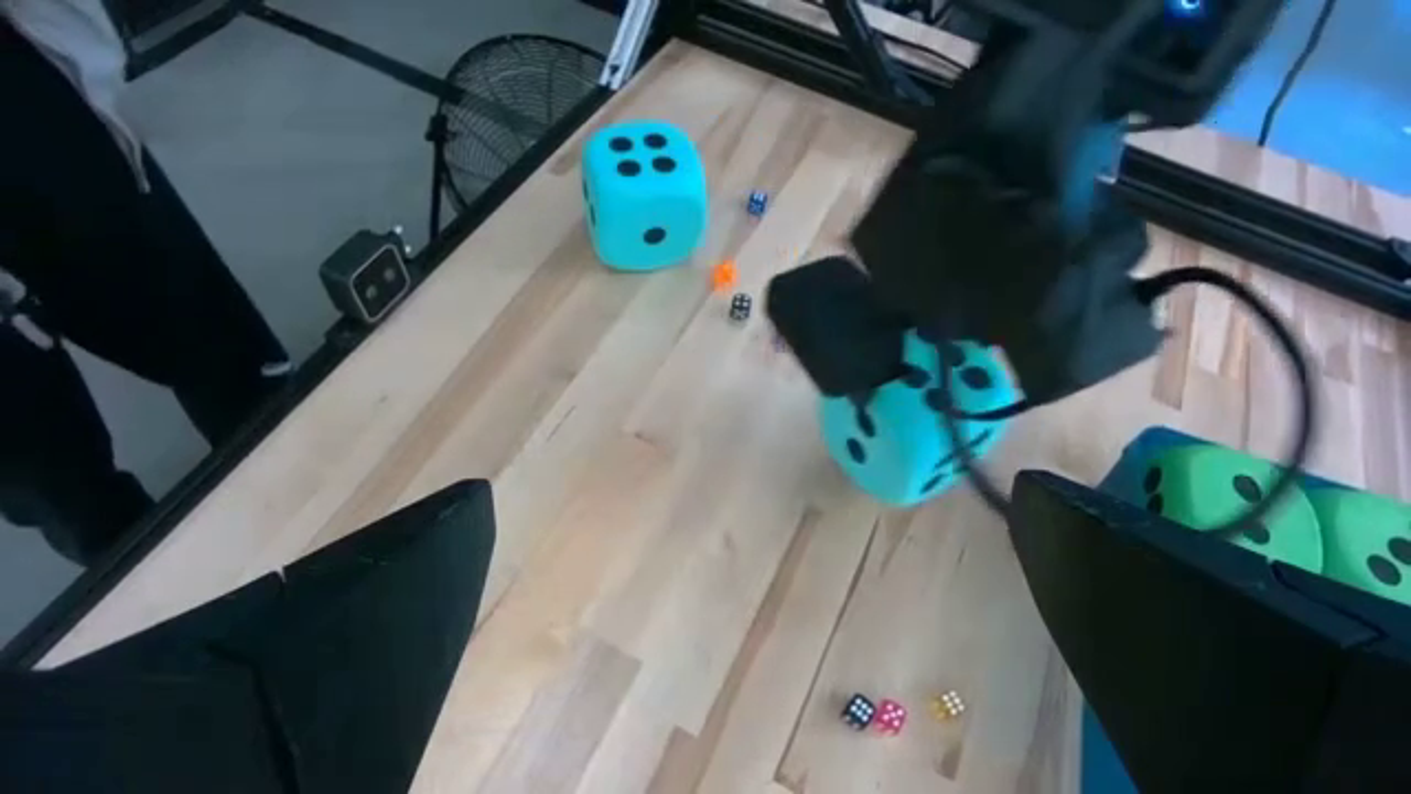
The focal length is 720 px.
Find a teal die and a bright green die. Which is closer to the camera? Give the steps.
Teal die: at (644, 175), depth ≈ 49.6 cm
Bright green die: at (1202, 484), depth ≈ 39.9 cm
Depths: 39.9 < 49.6
Answer: bright green die
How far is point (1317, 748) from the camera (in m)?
0.061
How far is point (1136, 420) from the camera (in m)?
0.521
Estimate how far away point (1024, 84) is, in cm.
20.0
